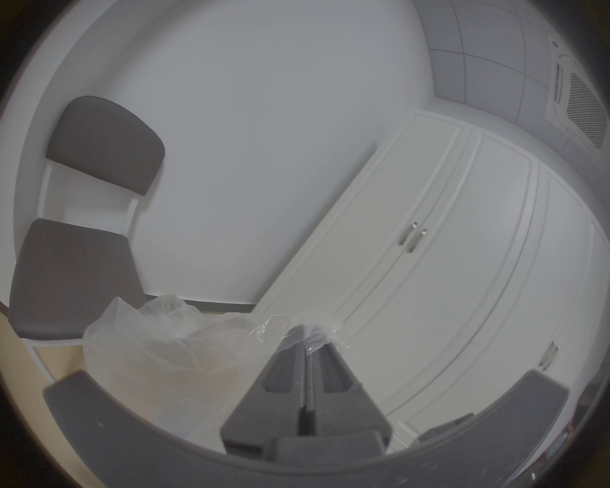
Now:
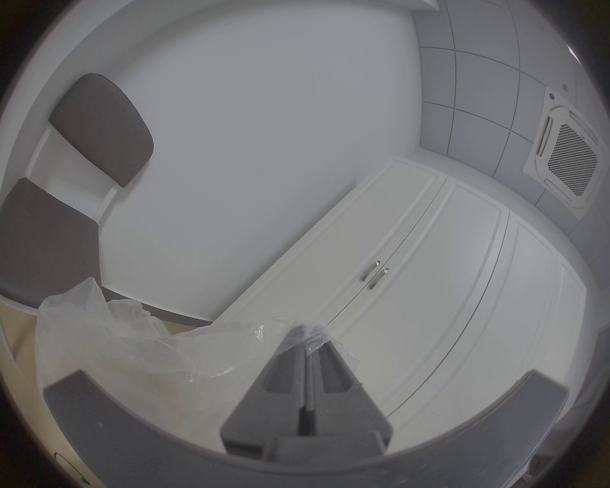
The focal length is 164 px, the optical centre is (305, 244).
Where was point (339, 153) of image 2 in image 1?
[354, 114]
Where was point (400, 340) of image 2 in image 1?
[444, 302]
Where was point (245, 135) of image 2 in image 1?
[254, 114]
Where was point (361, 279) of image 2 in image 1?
[400, 243]
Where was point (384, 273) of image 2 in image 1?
[422, 234]
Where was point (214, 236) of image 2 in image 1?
[243, 222]
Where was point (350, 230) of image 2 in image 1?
[381, 193]
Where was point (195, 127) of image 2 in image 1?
[201, 118]
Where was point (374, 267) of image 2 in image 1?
[411, 230]
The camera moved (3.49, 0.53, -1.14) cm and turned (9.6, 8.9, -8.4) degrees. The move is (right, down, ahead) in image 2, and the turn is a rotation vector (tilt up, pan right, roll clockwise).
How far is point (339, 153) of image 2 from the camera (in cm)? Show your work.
Same point in image 1: (354, 114)
Lens distortion: too large to triangulate
Estimated depth ≈ 94.3 cm
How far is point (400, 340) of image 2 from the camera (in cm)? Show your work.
Same point in image 1: (444, 302)
Lens distortion: too large to triangulate
Estimated depth ≈ 46.6 cm
